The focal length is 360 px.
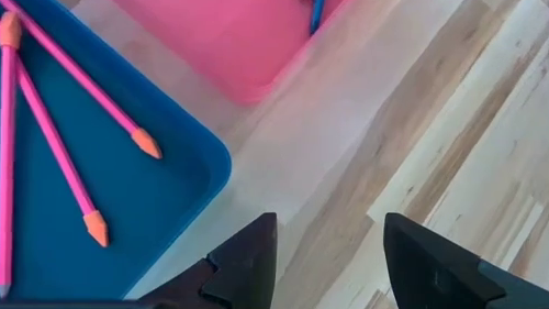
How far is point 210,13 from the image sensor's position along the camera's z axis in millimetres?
284

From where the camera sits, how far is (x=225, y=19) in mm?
285

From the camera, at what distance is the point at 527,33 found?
0.321m

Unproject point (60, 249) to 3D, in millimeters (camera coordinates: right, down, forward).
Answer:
(-143, 64, 248)

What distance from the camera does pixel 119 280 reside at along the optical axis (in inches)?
9.84

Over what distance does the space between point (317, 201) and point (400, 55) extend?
0.145m

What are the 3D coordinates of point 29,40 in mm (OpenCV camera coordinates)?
(-170, -79, 265)

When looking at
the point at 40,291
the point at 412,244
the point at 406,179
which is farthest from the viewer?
the point at 406,179

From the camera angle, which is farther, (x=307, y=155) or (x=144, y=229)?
(x=307, y=155)

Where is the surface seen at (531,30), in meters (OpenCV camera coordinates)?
(0.246, -0.119, 0.322)

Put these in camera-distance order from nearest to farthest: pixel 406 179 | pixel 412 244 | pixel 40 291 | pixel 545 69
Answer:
pixel 412 244 → pixel 40 291 → pixel 406 179 → pixel 545 69

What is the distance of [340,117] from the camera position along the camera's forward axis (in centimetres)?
28.7

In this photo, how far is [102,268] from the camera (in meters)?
0.250

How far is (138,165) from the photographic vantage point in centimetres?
26.1

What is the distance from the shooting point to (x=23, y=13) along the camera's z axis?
0.262 meters

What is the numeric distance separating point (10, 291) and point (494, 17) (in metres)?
0.442

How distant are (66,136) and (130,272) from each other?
103 mm

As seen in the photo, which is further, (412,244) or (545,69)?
(545,69)

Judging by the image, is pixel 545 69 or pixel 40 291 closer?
pixel 40 291

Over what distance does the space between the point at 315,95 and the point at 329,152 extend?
4.7 centimetres

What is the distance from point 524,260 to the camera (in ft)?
0.949

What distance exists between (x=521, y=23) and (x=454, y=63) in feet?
0.286

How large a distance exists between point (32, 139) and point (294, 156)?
18.2cm
